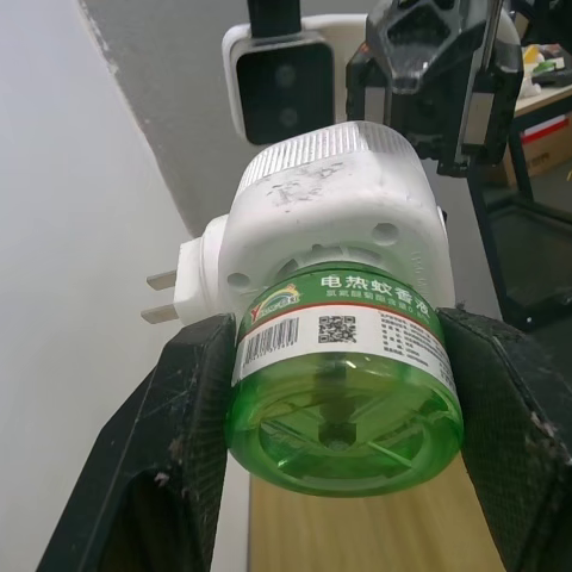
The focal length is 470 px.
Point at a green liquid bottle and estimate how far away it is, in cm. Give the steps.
Position in the image: (346, 410)
Edge pixels: (234, 379), (452, 379)
Apparent span = 452 - 234 = 218 px
Real span ≈ 3.6 cm
Distance from the camera = focal length × real span / apparent span = 470 × 3.6 / 218 = 7.8 cm
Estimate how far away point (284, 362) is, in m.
0.073
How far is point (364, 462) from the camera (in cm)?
8.4
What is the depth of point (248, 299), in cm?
11.0
